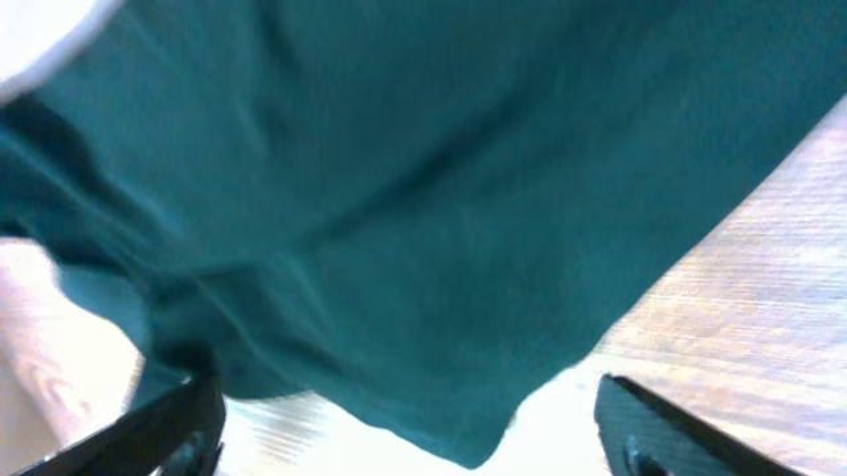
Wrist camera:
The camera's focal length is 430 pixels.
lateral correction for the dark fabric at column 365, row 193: Left
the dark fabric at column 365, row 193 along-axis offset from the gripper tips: 106 mm
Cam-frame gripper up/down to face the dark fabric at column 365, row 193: Up
